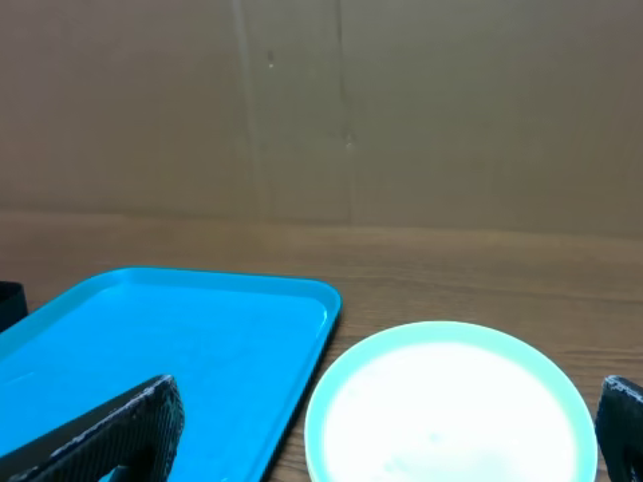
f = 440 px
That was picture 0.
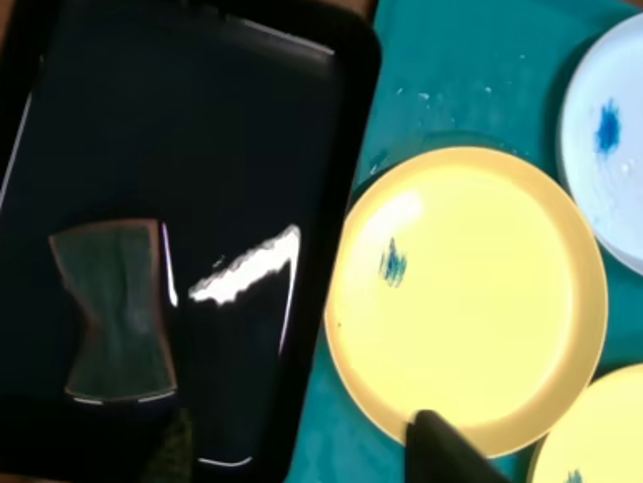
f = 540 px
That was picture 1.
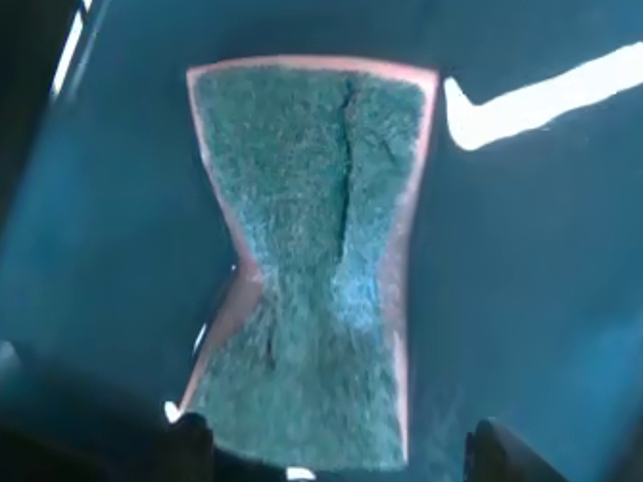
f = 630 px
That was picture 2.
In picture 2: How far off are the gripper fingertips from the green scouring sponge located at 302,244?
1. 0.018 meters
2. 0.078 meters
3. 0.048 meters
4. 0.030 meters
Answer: 3
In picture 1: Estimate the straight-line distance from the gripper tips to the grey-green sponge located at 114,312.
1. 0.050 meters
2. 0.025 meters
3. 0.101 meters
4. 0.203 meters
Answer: 4
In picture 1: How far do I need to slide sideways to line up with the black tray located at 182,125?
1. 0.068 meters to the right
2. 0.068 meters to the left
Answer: 2
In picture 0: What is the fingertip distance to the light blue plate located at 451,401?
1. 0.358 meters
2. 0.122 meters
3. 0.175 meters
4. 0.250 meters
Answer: 4
